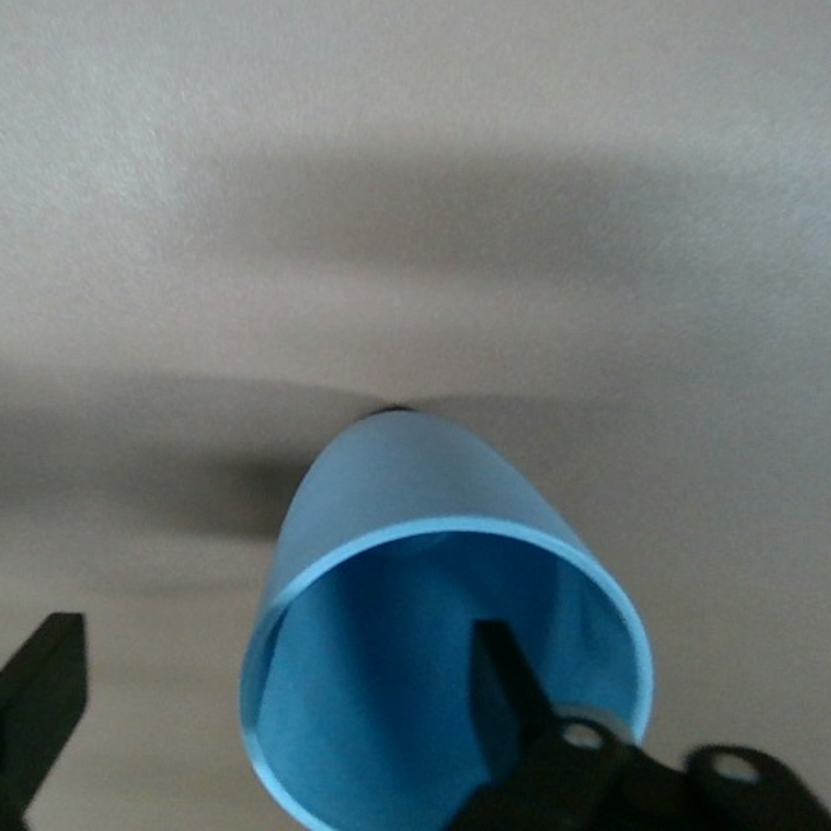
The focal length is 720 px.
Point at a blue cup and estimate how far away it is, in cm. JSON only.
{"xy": [331, 683], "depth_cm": 18.0}
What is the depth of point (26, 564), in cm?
24.5
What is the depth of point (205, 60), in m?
0.199
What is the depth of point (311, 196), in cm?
20.9
